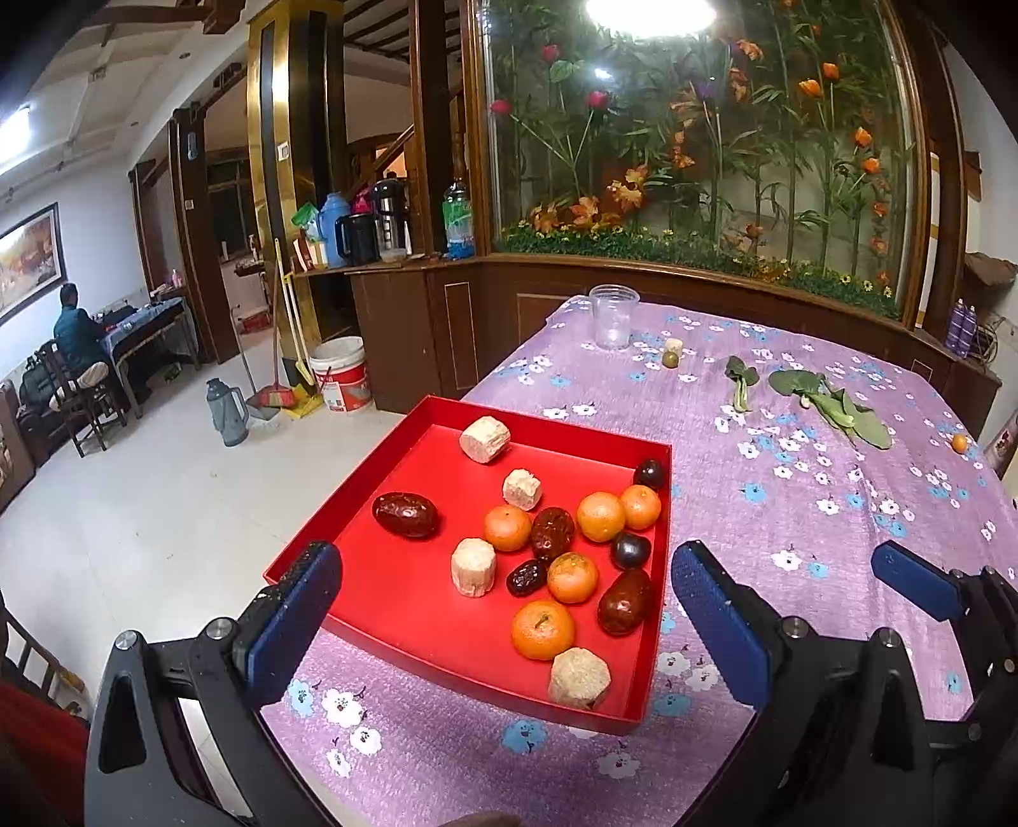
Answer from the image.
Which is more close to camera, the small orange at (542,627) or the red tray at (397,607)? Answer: the small orange
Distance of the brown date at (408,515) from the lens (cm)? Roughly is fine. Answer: about 26 centimetres
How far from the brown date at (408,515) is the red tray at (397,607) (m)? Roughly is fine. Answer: about 0.07 metres
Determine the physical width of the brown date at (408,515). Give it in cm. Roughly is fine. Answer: about 3 centimetres
